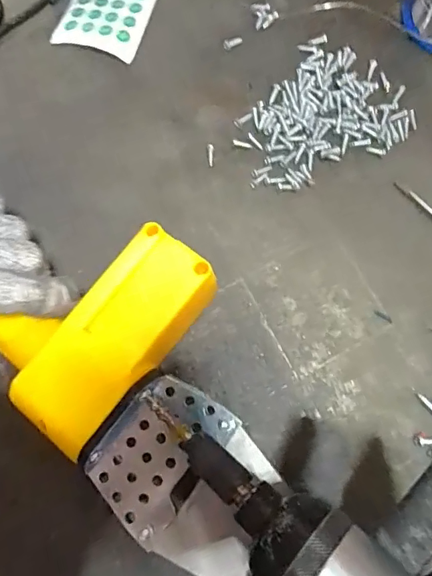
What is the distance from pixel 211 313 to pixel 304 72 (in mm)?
178

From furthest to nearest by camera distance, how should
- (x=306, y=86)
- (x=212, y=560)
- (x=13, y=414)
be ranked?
(x=306, y=86) > (x=13, y=414) > (x=212, y=560)

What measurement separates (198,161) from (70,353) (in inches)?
5.88

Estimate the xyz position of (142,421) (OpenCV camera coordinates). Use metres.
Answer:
(-0.036, 0.066, 0.237)

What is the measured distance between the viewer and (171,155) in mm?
302

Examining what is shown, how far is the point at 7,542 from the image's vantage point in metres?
0.256

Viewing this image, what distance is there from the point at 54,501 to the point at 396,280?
23.5cm

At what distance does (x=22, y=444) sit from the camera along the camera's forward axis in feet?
0.883

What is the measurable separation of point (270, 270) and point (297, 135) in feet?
0.309

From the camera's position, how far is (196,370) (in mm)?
277

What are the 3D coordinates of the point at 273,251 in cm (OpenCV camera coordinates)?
(3.6, -2.4, 29.4)

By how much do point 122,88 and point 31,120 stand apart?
0.065 meters

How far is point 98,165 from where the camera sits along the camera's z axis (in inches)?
11.97

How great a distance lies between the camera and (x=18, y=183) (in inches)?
11.72

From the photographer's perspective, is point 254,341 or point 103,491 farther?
point 254,341

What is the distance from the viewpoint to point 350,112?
0.308 meters

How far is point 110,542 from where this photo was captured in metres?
0.258

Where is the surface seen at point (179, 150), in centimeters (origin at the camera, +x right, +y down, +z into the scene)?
(-2.4, -9.1, 30.2)

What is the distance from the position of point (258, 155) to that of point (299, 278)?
0.286ft

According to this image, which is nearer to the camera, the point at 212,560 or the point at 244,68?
the point at 212,560

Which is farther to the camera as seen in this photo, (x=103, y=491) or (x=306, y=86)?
(x=306, y=86)

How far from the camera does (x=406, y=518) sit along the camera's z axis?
0.611ft

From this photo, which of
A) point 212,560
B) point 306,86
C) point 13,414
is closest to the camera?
point 212,560
